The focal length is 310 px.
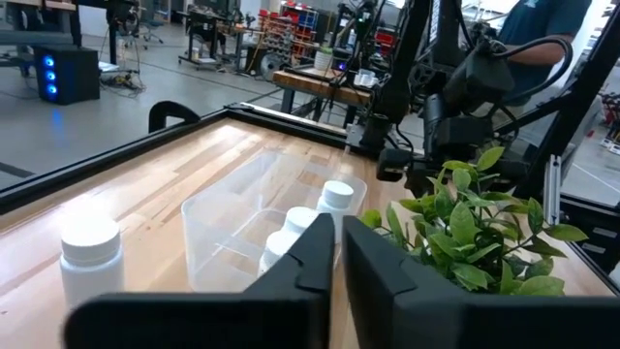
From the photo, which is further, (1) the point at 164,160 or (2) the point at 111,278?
(1) the point at 164,160

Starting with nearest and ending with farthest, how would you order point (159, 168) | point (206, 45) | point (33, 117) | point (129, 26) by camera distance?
point (159, 168)
point (33, 117)
point (129, 26)
point (206, 45)

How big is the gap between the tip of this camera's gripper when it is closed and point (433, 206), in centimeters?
18.8

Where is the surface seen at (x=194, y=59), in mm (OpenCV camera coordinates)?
(-1734, -1732, 4592)

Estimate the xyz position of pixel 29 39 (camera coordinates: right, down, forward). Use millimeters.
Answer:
(-2551, -1247, 2807)

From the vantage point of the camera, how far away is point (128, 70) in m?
3.59

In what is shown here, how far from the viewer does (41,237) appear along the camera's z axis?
30.5cm

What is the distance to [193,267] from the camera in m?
0.29

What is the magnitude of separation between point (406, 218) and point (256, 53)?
427.6 centimetres

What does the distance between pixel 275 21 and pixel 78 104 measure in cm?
236.1

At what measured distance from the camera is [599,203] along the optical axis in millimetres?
730

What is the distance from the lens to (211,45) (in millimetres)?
4489

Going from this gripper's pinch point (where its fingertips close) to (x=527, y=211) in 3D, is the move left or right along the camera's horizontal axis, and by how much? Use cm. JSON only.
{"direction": "right", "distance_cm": 16.5}

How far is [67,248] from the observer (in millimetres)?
215

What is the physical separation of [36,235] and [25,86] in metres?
3.96

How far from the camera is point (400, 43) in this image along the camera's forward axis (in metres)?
0.62

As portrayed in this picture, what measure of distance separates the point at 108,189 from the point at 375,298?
43.0 cm

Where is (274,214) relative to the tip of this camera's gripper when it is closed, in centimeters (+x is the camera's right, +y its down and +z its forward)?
(-6.2, 3.2, 32.3)

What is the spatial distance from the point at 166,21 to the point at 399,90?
5.01m

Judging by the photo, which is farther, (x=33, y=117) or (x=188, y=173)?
(x=33, y=117)

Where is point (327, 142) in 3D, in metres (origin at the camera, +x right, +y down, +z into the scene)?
(0.038, -0.083, 0.760)

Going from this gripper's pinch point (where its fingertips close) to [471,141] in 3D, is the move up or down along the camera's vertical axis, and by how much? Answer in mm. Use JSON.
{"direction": "up", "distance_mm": 63}

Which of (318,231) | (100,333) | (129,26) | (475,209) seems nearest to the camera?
(100,333)

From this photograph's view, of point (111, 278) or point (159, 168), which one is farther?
point (159, 168)

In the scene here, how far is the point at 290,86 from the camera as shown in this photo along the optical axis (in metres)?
1.62

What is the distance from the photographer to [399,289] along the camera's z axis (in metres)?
0.06

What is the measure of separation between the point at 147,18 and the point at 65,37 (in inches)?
64.90
